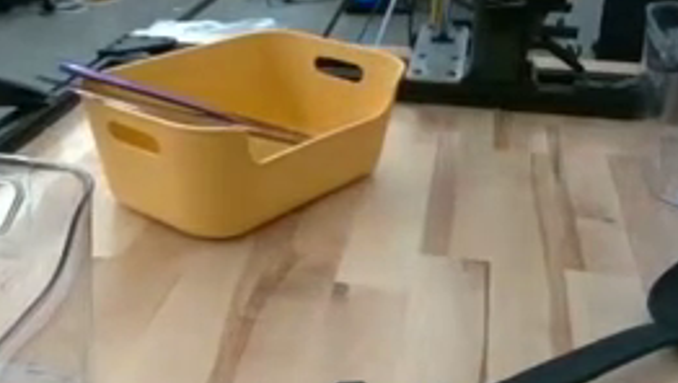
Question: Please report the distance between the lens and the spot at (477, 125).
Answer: 28.1 inches.

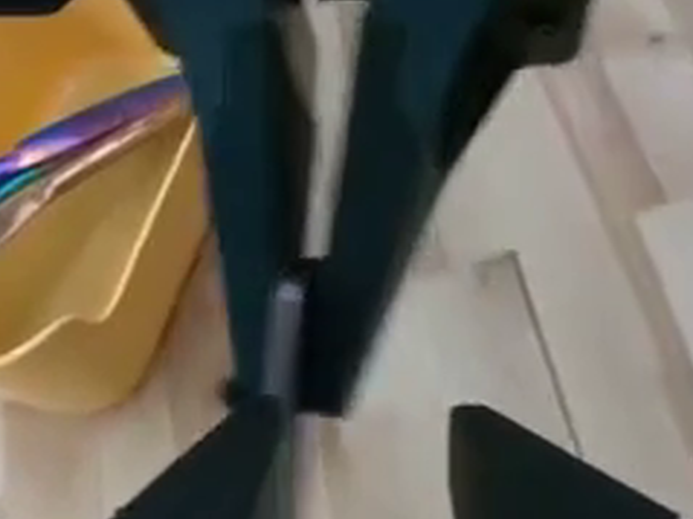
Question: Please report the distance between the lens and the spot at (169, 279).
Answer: 15.1 inches.

